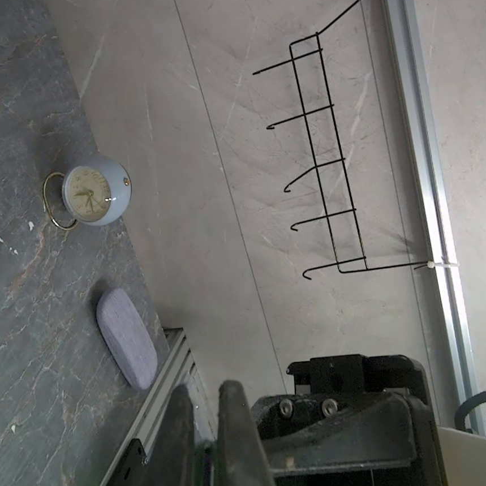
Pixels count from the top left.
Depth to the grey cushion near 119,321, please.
53.9 cm

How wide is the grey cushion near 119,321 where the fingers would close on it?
5.9 cm

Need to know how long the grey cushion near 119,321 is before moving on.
15.7 cm

